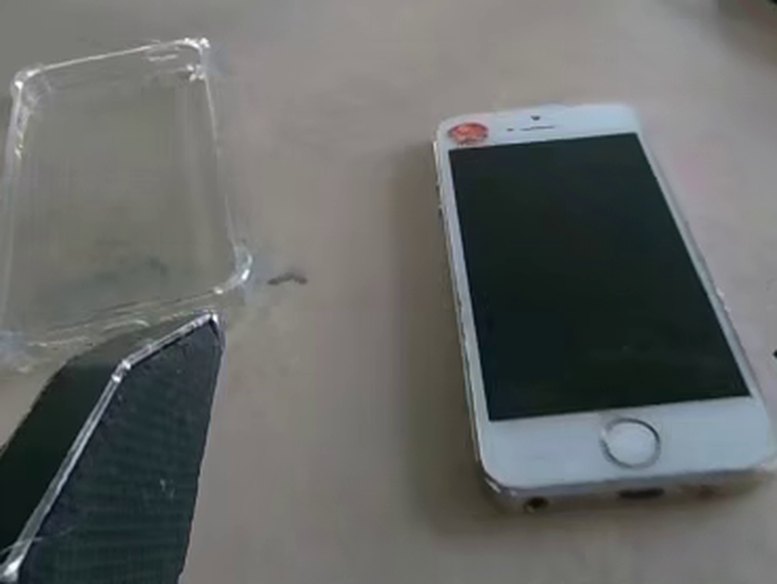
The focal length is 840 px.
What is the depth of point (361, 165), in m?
0.230
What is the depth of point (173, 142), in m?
0.243
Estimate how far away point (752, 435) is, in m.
0.152
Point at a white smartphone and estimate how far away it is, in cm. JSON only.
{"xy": [609, 378], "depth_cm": 16.4}
